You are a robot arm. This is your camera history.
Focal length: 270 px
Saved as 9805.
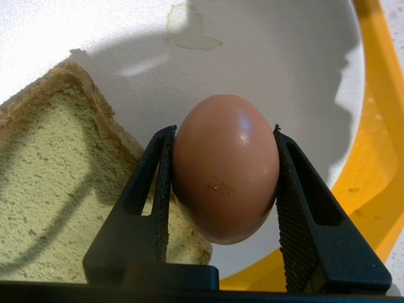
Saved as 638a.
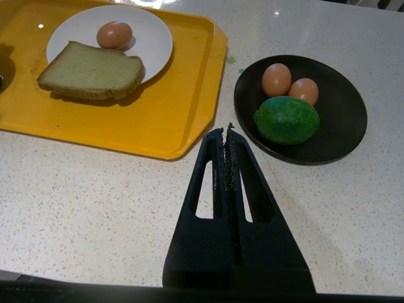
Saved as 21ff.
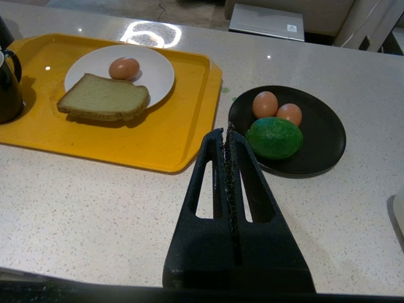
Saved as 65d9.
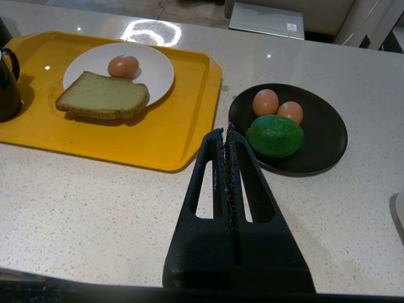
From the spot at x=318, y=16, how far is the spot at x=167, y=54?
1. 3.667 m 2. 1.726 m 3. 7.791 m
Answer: 2
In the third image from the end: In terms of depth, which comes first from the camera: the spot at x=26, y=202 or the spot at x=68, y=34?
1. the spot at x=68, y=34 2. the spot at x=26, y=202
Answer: 2
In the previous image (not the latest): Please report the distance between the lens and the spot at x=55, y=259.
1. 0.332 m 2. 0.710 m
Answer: 1
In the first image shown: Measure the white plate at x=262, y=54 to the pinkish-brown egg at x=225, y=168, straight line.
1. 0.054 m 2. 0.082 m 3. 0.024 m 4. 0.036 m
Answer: 1
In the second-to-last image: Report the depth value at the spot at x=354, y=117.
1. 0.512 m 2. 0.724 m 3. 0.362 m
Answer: 1
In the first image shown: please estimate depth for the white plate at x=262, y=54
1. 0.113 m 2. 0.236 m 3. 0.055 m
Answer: 1
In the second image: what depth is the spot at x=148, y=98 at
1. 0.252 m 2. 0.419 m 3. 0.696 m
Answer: 2
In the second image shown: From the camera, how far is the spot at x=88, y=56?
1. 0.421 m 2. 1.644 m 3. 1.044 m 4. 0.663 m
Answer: 1
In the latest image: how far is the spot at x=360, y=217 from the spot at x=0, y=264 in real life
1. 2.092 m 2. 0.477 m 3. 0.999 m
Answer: 2
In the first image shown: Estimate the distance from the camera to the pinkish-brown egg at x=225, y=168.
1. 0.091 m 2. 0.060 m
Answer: 1
